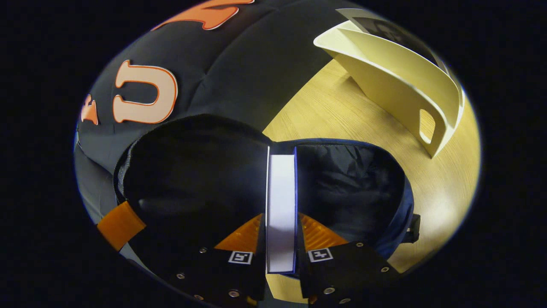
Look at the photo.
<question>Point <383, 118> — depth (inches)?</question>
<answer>About 8 in from the camera.</answer>
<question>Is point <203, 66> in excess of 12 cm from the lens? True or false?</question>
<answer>True</answer>
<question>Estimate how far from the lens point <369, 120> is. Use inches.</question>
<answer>9 in from the camera.</answer>
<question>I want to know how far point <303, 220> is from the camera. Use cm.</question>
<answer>Roughly 12 cm from the viewpoint.</answer>
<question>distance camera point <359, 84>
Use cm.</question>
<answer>Around 20 cm.</answer>
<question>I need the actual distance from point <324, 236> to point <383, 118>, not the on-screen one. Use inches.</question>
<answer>approx 11 in</answer>
